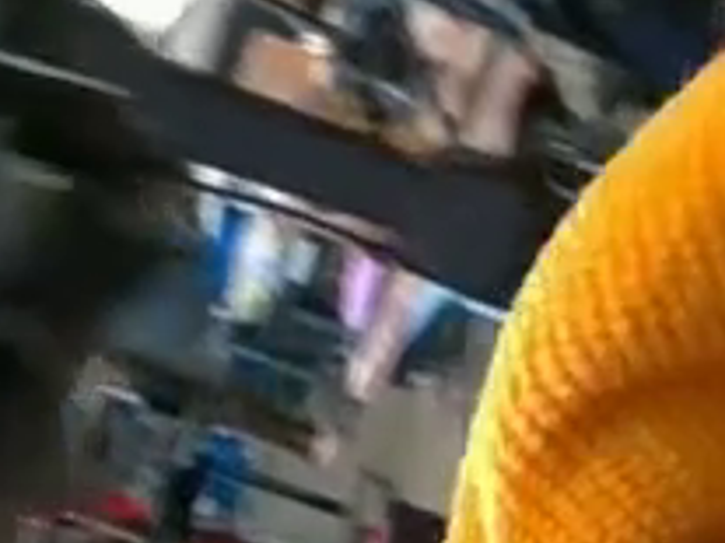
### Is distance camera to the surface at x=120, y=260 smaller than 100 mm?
nope

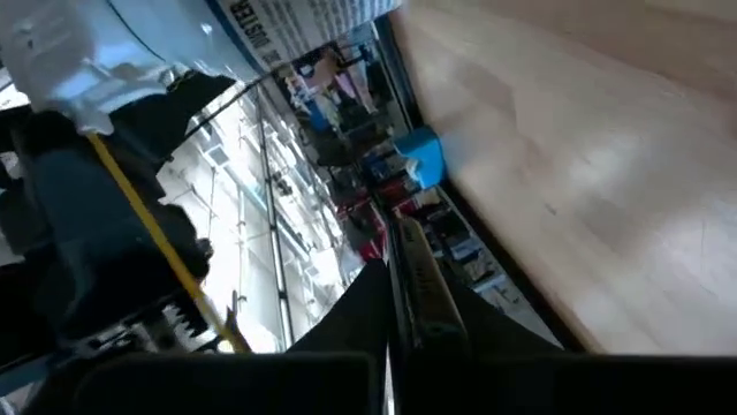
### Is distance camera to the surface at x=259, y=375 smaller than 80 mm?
yep

